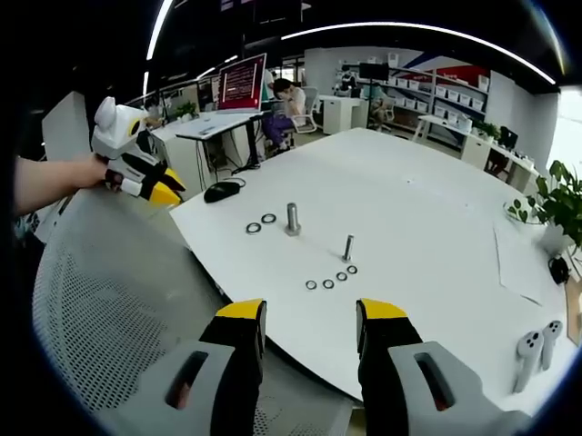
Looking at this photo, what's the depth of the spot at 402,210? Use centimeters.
roughly 44.7 centimeters
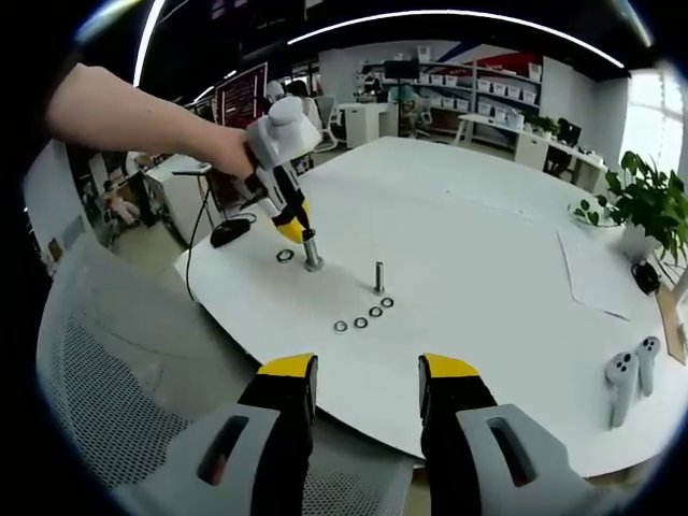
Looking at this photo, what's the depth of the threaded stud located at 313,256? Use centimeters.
roughly 37.6 centimeters
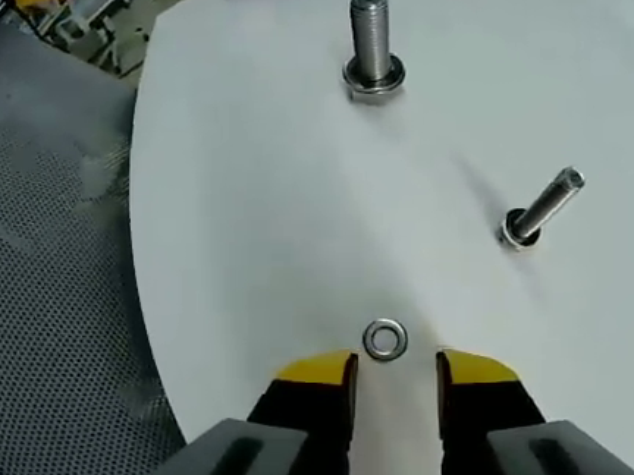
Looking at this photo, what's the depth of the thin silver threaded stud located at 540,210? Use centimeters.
roughly 9.6 centimeters
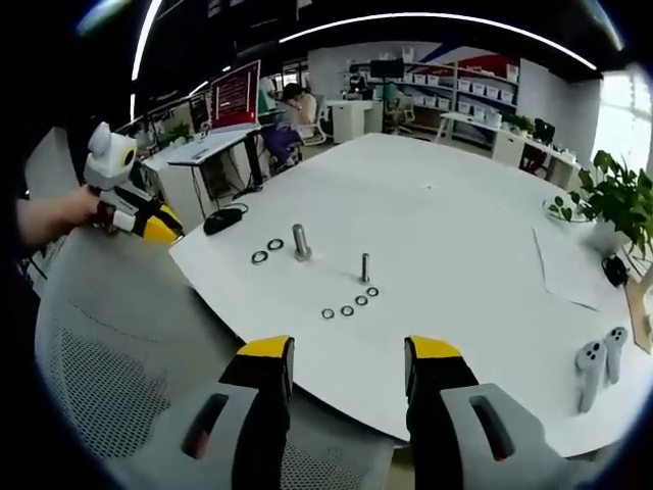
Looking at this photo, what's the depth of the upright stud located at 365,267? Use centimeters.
roughly 32.2 centimeters
